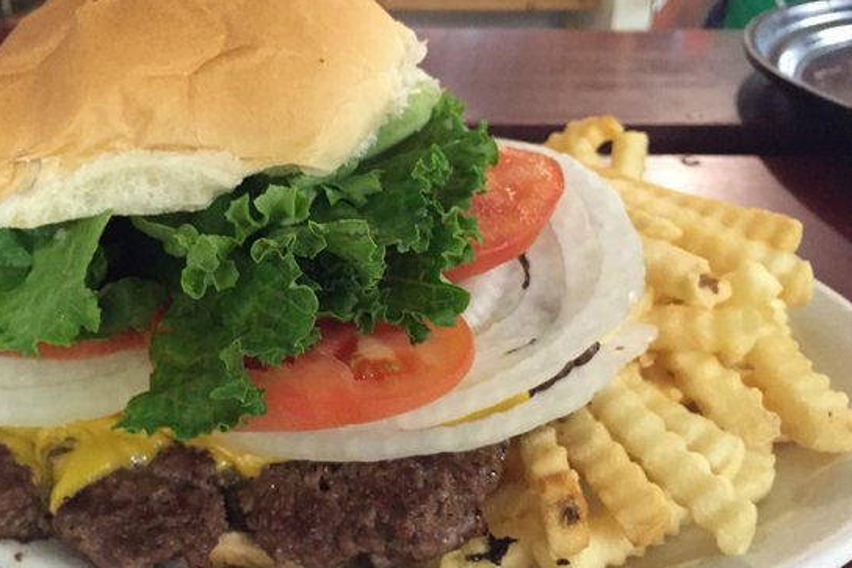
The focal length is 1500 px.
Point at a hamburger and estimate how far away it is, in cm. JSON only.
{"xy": [235, 284], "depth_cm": 30.6}
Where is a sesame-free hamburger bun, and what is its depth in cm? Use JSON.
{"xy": [174, 89], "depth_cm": 31.1}
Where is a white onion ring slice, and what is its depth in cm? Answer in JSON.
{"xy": [454, 434], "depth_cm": 31.5}
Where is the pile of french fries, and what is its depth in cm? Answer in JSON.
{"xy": [669, 395], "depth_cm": 35.0}
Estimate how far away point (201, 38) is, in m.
0.316
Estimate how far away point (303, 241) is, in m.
0.305
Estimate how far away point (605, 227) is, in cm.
36.9
